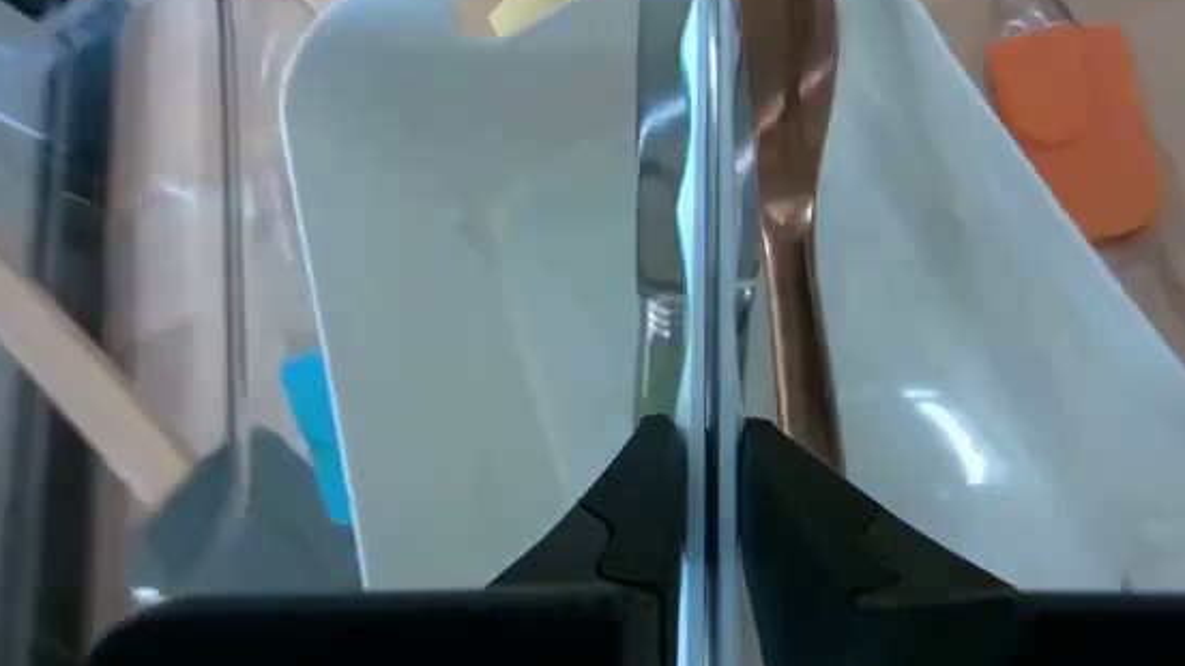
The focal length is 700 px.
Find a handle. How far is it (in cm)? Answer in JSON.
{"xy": [61, 355], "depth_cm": 19.5}
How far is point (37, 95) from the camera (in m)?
0.314
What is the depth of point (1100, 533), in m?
0.154
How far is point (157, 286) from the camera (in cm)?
28.0
